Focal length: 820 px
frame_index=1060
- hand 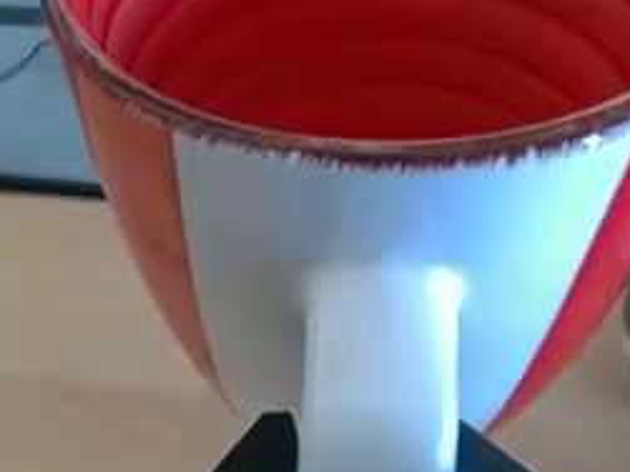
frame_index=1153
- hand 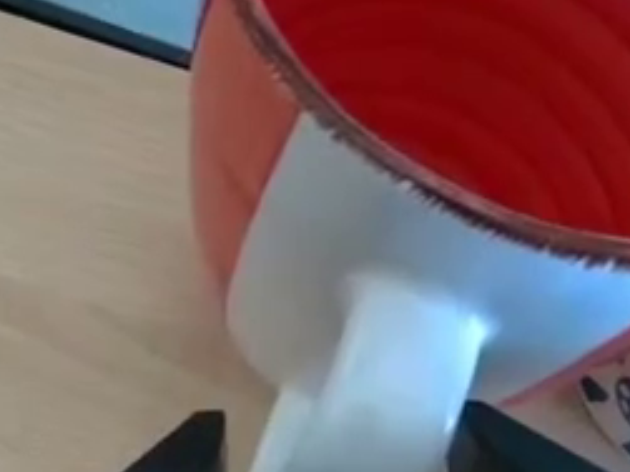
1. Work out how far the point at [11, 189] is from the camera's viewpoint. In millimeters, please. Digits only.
189
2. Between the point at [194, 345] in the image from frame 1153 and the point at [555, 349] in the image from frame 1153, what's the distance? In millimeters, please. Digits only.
97
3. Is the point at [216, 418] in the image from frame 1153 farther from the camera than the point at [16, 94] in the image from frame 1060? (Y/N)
N
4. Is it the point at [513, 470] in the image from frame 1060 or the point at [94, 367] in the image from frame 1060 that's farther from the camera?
point at [94, 367] in the image from frame 1060
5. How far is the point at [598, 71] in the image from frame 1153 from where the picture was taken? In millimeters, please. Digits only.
147
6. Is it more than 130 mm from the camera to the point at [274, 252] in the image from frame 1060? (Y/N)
N
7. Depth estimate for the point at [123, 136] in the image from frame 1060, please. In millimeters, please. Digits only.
93
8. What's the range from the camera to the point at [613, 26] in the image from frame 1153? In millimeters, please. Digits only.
143
